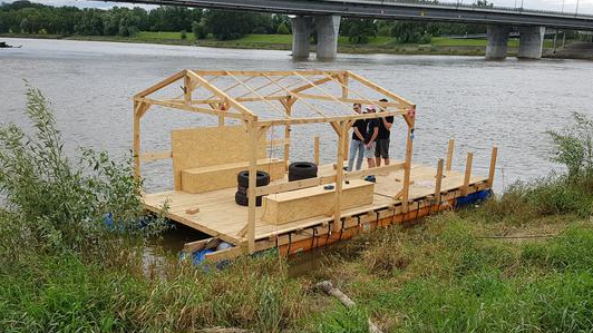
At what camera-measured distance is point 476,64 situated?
75.2 metres

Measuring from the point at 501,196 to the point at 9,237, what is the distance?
36.7ft

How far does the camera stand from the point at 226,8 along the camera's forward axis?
198 ft

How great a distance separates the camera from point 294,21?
77.3 meters

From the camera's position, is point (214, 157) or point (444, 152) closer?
point (214, 157)

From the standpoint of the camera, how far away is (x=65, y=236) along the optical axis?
6.93 metres

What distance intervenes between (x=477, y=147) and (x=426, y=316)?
709 inches

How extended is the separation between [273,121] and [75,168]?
359 inches

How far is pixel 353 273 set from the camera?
9450 millimetres

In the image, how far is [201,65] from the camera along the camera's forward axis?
52327 millimetres

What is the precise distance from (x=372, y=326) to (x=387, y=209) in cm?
651

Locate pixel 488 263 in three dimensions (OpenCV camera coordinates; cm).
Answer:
(290, 146, 868)

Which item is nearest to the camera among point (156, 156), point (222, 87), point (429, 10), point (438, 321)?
point (438, 321)

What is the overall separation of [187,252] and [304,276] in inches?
80.9

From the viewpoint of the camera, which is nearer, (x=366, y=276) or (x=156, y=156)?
(x=366, y=276)

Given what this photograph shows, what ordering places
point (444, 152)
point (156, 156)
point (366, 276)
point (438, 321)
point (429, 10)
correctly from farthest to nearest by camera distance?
point (429, 10), point (444, 152), point (156, 156), point (366, 276), point (438, 321)

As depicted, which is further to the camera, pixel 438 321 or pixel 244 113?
pixel 244 113

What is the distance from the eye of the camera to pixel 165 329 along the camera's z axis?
5773mm

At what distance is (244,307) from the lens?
650 centimetres

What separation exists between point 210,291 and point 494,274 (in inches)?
146

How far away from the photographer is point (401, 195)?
12654mm

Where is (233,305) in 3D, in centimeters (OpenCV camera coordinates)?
(-71, 157, 653)

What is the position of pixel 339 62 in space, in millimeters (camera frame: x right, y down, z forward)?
(4945, -11938, 66650)
